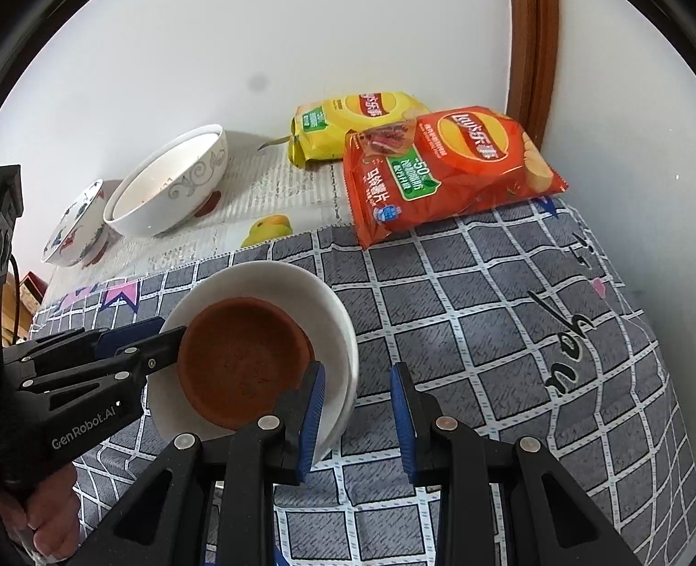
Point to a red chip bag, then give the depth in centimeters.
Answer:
[443,171], 19.2 centimeters

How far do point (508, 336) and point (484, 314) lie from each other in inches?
0.88

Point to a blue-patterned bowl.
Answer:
(74,234)

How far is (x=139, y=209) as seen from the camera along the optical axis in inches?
8.89

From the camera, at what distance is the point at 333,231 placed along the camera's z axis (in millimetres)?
231

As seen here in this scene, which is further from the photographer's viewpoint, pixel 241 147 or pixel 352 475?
pixel 241 147

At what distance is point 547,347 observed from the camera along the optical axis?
0.450 feet

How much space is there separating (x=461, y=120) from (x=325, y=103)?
16.9 centimetres

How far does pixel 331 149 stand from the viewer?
0.279 m

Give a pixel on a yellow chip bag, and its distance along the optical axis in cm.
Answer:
(352, 121), 27.6 cm

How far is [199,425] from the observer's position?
0.124 m

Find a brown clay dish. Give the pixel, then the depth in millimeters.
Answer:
(243,358), 143 millimeters

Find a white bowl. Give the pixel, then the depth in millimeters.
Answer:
(302,294), 151 millimeters

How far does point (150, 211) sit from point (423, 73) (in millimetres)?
401

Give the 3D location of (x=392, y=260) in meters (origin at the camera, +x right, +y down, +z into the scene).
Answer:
(0.034, -0.018, 0.213)

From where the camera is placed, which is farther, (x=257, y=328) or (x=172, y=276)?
(x=172, y=276)

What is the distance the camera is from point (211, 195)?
32.3 cm

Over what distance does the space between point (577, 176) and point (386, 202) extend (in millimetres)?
343

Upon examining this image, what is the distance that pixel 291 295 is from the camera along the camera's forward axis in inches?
6.13

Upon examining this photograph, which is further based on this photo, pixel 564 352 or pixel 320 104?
pixel 320 104

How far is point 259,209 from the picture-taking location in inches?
11.05

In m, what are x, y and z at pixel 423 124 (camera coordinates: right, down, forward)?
(0.063, -0.136, 0.206)
